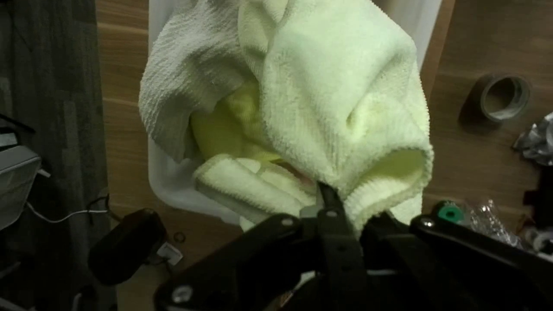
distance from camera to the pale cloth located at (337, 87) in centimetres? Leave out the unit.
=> 15.8
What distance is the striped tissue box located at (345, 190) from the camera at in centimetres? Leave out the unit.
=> not found
